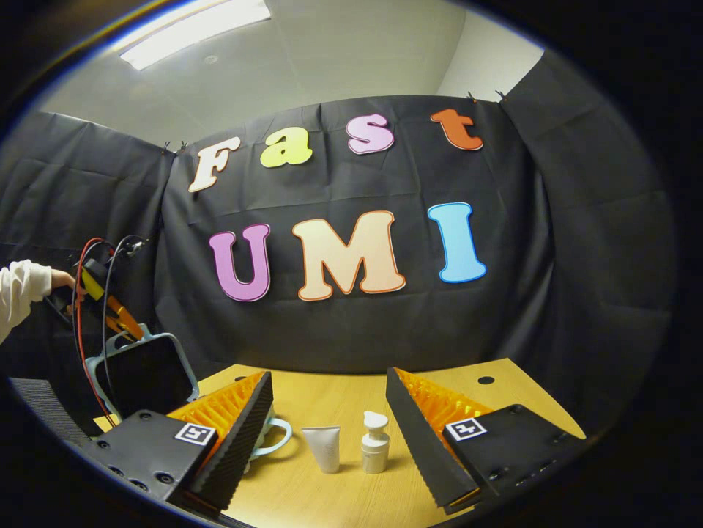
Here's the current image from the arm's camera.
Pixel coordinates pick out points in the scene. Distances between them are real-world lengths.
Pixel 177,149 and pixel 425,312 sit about 193.8 centimeters from each other.
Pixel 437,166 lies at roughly 84.9 centimeters from the camera.
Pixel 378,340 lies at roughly 75.3 centimeters from the camera.
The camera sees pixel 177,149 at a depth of 119.1 centimeters.
